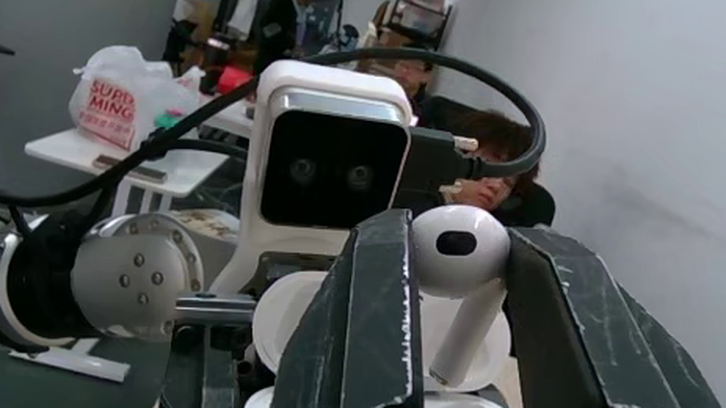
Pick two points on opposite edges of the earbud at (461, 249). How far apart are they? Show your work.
True size ≈ 1.4 cm
Endpoints: (461, 206), (461, 295)
Size in the image = 295 - 206 = 89 px
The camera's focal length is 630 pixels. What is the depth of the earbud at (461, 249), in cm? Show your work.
Distance from the camera = focal length × true size / size in the image = 630 × 1.4 / 89 = 9.9 cm
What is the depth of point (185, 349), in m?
0.142
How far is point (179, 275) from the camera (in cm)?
26.7
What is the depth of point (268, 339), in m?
0.146
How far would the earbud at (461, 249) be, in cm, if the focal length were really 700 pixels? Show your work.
Distance from the camera = focal length × true size / size in the image = 700 × 1.4 / 89 = 11.0 cm
